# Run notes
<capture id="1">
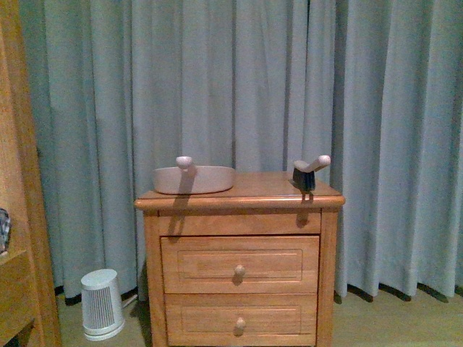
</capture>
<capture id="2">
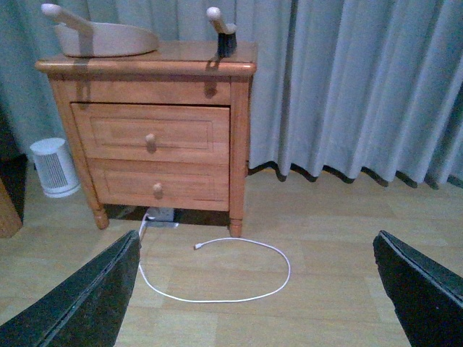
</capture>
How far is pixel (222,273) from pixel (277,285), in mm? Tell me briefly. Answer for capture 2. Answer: Estimated: 145 mm.
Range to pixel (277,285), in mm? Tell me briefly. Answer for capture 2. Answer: Maybe 738 mm.
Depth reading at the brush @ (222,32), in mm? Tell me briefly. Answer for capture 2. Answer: 622 mm from the camera.
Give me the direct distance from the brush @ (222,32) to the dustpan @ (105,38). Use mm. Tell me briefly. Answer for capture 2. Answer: About 248 mm, straight-line.
